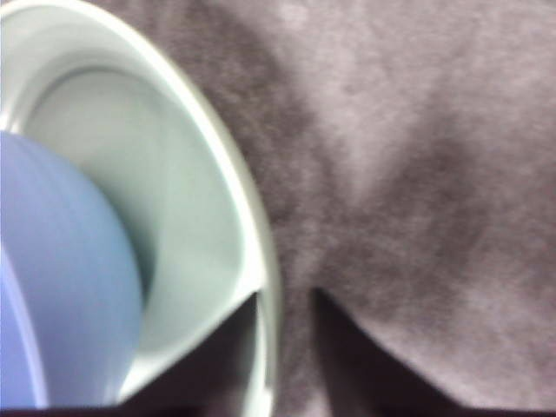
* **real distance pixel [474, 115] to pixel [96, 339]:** 11.6 centimetres.
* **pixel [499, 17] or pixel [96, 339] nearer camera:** Pixel [499, 17].
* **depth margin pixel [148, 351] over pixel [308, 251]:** 3.8 centimetres.
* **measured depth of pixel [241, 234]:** 13.0 centimetres.
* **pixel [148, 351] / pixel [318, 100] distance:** 12.2 centimetres.
